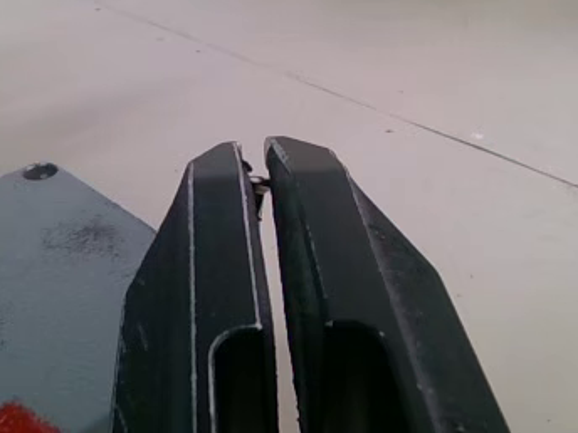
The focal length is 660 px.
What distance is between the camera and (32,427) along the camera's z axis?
0.122m

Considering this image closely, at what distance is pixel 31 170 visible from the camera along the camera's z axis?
227 mm

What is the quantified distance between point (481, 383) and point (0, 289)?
127 mm

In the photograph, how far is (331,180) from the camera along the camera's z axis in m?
0.081

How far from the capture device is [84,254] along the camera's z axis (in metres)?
0.171

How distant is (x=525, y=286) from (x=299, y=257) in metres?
0.143

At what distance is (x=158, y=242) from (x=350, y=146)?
0.669 ft

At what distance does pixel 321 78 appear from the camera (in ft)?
1.110

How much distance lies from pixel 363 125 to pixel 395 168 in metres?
0.041

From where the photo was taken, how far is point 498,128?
289mm

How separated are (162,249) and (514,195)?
0.192m

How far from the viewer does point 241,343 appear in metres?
0.063

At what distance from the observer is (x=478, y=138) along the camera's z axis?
0.923 feet

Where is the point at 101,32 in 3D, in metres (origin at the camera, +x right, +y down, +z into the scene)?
(-0.121, -0.119, 0.406)

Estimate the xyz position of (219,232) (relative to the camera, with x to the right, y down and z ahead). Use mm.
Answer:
(-8, 2, 73)

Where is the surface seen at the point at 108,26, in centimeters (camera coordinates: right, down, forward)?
(-12.0, -12.6, 41.6)

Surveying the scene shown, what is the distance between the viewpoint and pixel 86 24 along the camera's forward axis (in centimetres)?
42.0
